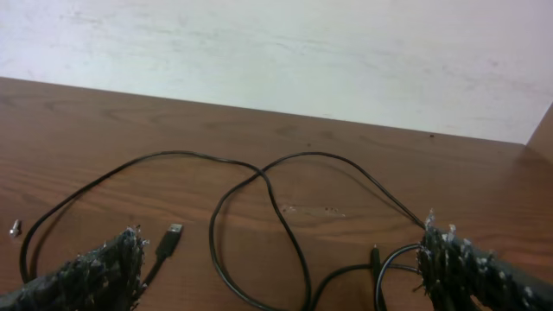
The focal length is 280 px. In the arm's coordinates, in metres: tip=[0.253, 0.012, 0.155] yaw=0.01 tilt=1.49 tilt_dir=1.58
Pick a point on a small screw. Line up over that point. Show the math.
Small screw: at (14, 231)
Going straight down, the gripper lands: below the image
Offset right in the image ≈ -0.249 m
Offset up in the image ≈ 0.136 m
Image right, in the arm's axes = (cos(yaw), sin(yaw)) = (cos(0.01), sin(0.01)) = (1.000, 0.010)
Image up, in the arm's axes = (-sin(yaw), cos(yaw)) = (-0.010, 1.000)
Move = offset right × image right + offset up × image up = -0.249 × (1.000, 0.010) + 0.136 × (-0.010, 1.000) = (-0.250, 0.134) m
Goal = tip + move = (0.253, 0.012) + (-0.250, 0.134) = (0.003, 0.146) m
Distance to move = √((-0.250)² + 0.134²) = 0.284 m
Lined up to begin with (within 0.02 m)? 0.284 ≥ 0.02, so no
